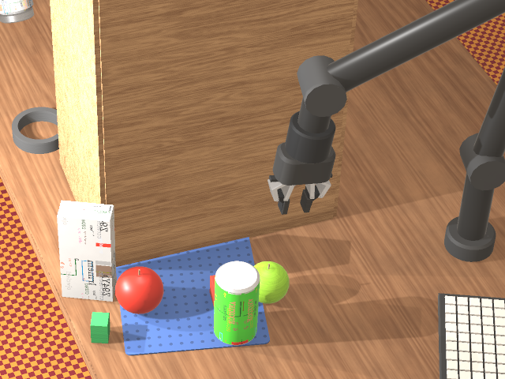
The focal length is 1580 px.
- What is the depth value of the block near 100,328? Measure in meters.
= 2.36
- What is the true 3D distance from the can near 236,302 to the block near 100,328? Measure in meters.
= 0.21
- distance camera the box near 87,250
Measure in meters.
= 2.38
